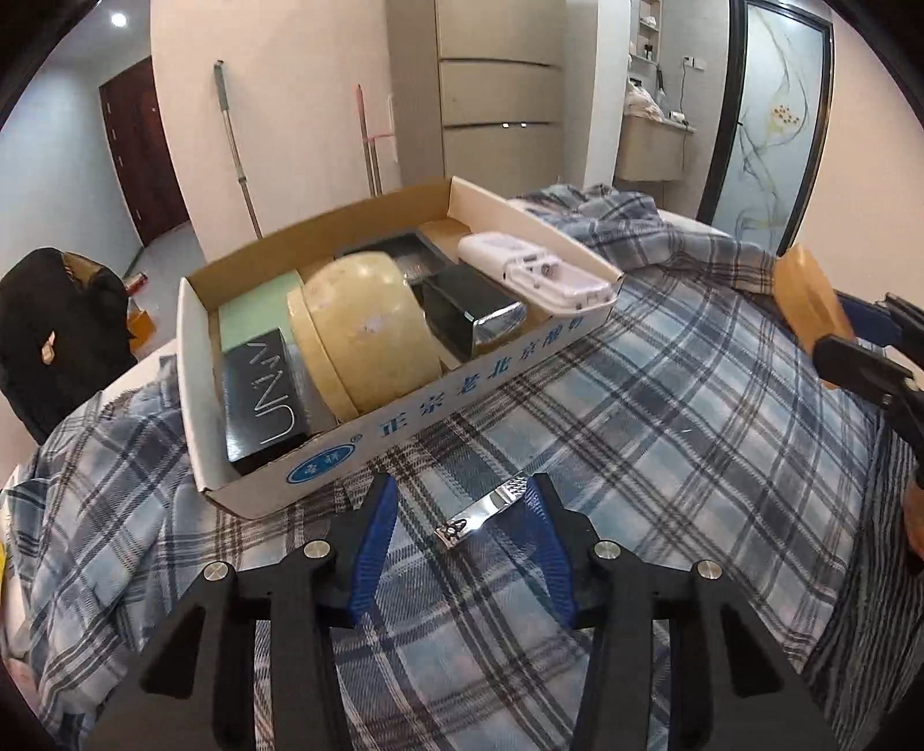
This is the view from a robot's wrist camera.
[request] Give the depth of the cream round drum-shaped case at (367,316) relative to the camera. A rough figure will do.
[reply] I'd estimate 12 centimetres.
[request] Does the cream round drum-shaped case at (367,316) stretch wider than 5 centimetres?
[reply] no
